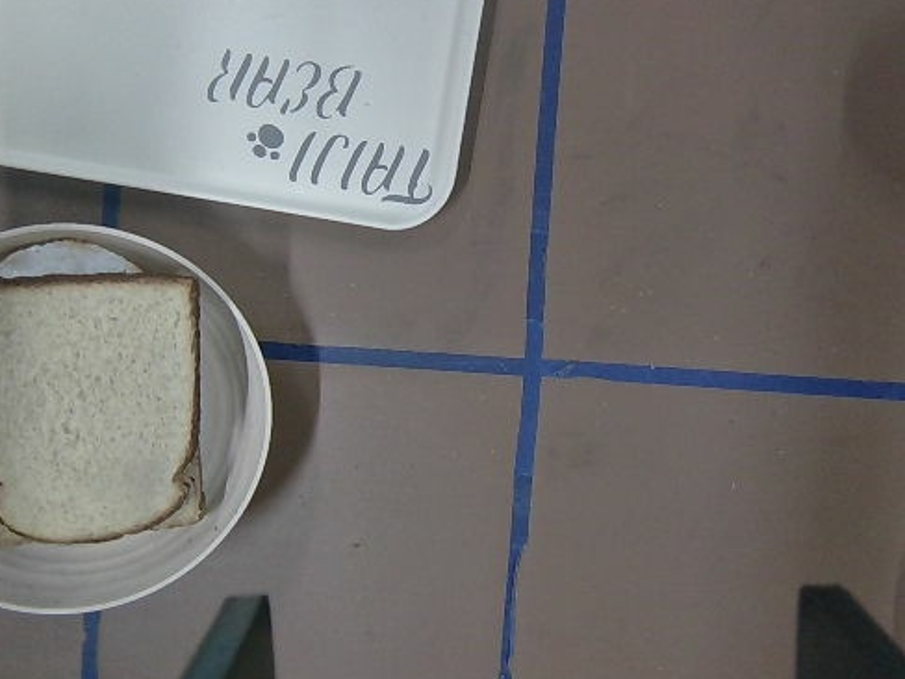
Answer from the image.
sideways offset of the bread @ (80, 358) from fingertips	211mm to the left
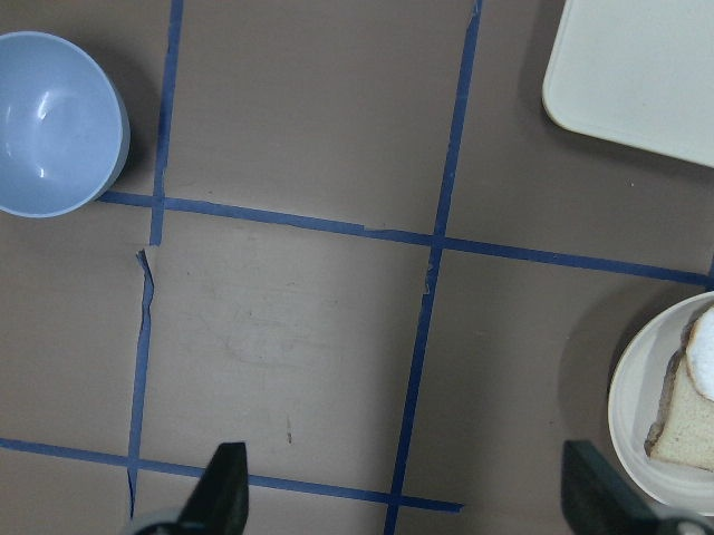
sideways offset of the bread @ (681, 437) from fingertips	261mm to the right
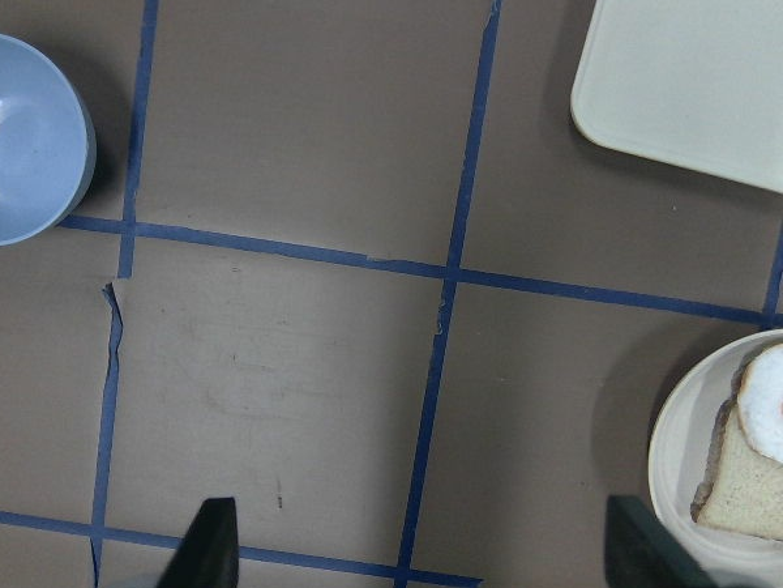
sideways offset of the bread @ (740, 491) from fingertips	261mm to the right
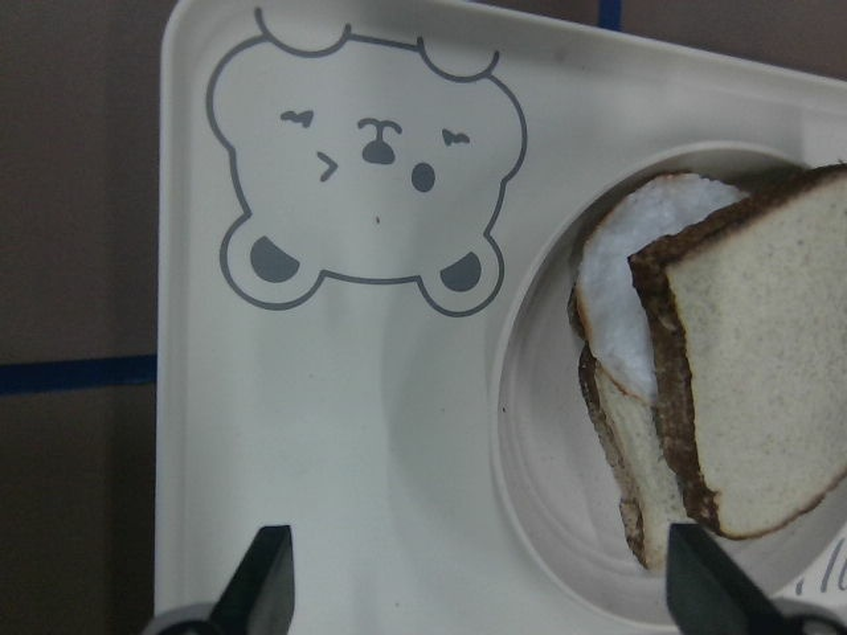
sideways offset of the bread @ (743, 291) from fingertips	94mm to the right
